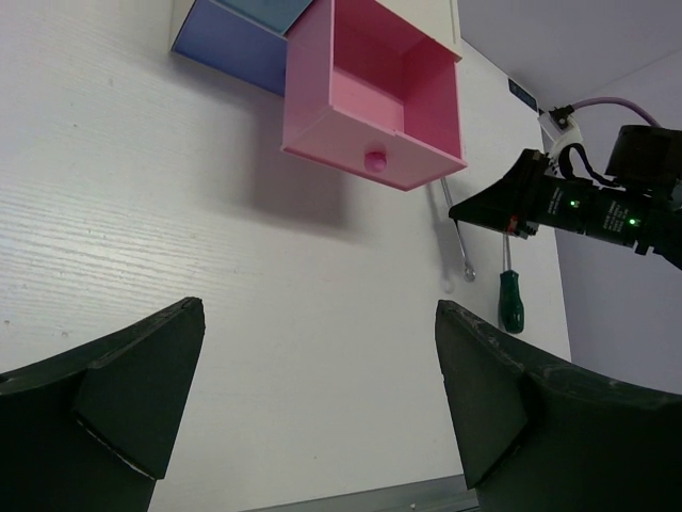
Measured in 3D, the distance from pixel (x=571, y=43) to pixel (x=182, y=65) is 70.2 cm.
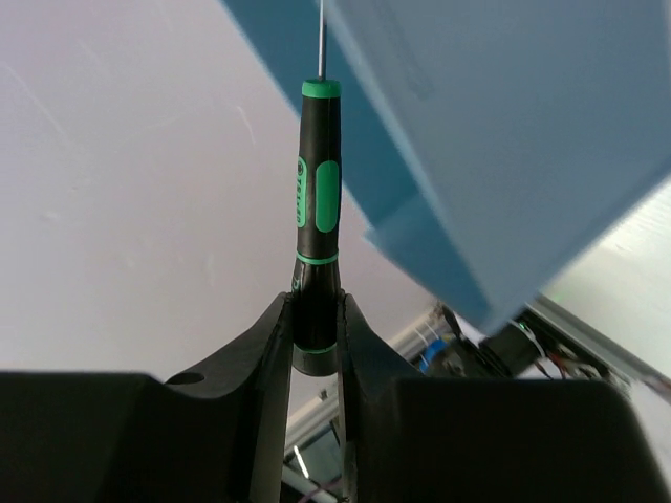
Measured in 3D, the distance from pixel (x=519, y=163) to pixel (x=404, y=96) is 3.8 cm.
